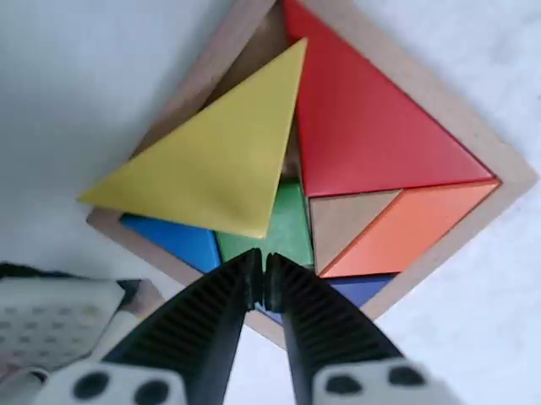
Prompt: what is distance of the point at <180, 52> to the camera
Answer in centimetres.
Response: About 12.4 cm.

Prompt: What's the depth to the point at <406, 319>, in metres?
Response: Close to 0.177 m.

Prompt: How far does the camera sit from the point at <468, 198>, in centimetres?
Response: 14.2 cm.

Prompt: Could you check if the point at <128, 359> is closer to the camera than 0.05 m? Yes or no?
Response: No

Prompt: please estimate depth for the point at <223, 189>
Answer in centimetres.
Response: It's about 13.5 cm away.

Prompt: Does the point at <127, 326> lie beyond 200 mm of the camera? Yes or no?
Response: No

